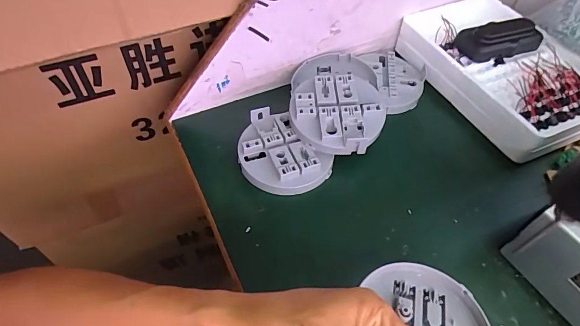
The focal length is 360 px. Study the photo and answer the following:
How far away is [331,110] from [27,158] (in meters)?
0.41

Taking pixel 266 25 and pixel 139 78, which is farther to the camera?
pixel 139 78

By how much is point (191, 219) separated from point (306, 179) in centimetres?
48.8

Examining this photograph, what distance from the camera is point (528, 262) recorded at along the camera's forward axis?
30.8cm

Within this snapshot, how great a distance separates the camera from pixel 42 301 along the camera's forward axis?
10.68 inches

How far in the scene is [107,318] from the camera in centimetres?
25.5

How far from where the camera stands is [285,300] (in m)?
0.23

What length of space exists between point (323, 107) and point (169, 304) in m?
0.24

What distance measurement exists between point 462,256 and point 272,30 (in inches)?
11.81

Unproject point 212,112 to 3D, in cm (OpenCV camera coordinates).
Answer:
(-9.7, -6.3, 43.6)

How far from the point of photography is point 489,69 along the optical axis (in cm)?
44.9

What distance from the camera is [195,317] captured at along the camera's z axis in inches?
8.97

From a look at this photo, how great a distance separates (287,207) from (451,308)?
6.58 inches

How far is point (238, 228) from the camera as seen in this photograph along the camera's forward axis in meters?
0.34

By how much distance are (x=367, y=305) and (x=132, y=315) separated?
0.532 ft

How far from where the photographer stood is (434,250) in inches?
13.36

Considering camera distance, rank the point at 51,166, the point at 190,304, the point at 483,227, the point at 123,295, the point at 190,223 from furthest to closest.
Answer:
the point at 190,223, the point at 51,166, the point at 483,227, the point at 123,295, the point at 190,304

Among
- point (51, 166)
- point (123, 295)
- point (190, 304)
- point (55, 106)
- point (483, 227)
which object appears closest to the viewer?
point (190, 304)

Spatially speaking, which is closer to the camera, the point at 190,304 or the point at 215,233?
the point at 190,304

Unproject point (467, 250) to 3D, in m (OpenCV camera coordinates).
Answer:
(0.166, 0.081, 0.340)

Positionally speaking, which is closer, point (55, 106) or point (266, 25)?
point (266, 25)

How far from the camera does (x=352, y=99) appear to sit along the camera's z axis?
1.277 ft

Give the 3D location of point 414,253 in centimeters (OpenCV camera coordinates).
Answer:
(11.6, 8.4, 33.8)
